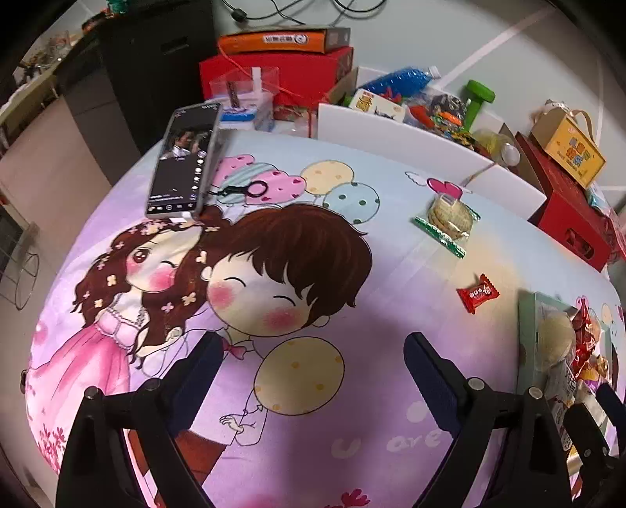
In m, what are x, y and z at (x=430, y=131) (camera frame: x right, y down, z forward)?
(0.231, -0.265, 0.369)

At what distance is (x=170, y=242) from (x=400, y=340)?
23.5 centimetres

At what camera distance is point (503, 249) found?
23.2 cm

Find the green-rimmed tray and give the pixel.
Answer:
(526, 336)

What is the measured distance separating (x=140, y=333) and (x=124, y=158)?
18.97 inches

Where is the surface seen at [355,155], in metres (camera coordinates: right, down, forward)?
(0.057, -0.150, 0.289)

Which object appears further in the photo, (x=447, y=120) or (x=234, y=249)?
(x=447, y=120)

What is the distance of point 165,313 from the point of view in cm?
18.3

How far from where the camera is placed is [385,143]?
30.9 centimetres

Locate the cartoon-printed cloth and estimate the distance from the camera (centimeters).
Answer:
[352,449], 14.2 centimeters

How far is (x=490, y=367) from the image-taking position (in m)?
0.17

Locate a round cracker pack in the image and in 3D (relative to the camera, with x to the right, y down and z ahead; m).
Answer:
(448, 219), at (0.145, -0.053, 0.222)

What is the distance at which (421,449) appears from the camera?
138 mm

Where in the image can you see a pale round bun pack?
(554, 342)

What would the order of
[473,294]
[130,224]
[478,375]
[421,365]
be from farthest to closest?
[130,224] > [473,294] > [478,375] > [421,365]

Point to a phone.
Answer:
(184, 160)

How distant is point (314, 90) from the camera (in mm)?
368

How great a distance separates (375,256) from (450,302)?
0.283ft

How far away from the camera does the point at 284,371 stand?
0.17 m

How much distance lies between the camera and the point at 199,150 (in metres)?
0.23

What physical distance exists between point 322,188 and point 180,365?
22.7cm

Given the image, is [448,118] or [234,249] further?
[448,118]

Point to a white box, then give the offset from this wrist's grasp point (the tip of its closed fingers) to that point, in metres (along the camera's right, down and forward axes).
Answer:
(391, 125), offset (0.114, -0.238, 0.154)
